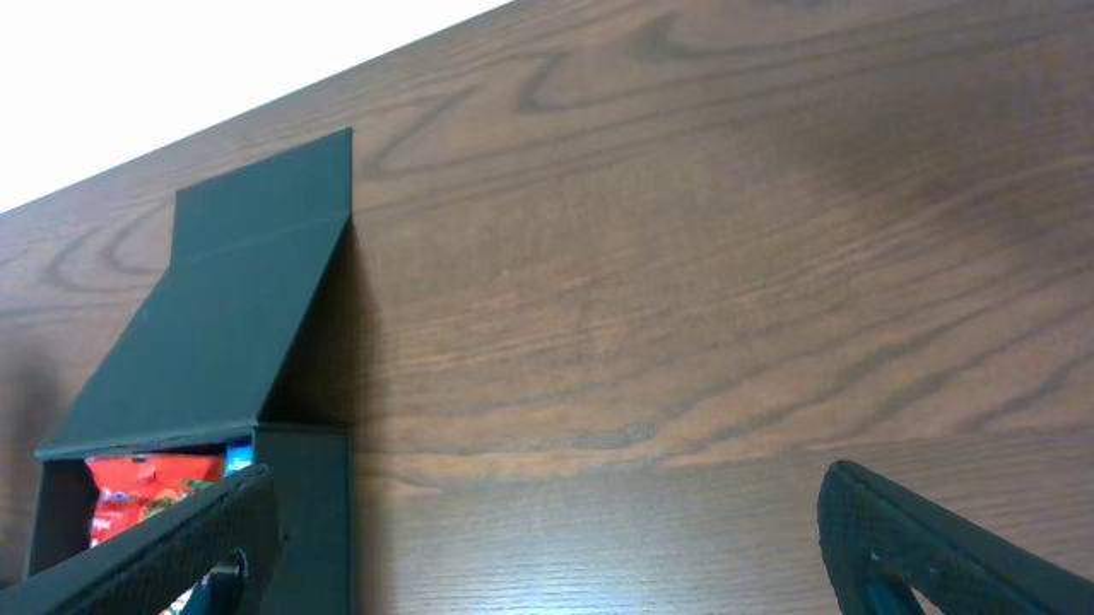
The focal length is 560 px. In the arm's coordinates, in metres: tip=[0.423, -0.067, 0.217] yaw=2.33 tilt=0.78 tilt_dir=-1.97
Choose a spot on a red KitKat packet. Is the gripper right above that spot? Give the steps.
Red KitKat packet: at (142, 484)
Going straight down, the gripper lands at: (695, 475)
Offset right in the image ≈ -0.371 m
Offset up in the image ≈ -0.013 m
Image right, in the arm's axes = (cos(yaw), sin(yaw)) = (cos(2.33), sin(2.33)) = (-0.688, 0.725)
Image up, in the arm's axes = (-sin(yaw), cos(yaw)) = (-0.725, -0.688)
Move = offset right × image right + offset up × image up = -0.371 × (-0.688, 0.725) + (-0.013) × (-0.725, -0.688) = (0.265, -0.260) m
Target = tip + move = (0.423, -0.067) + (0.265, -0.260) = (0.688, -0.327) m
Length of the move = √(0.265² + (-0.260)²) = 0.371 m
Lined up (within 0.02 m)? 0.371 ≥ 0.02, so no
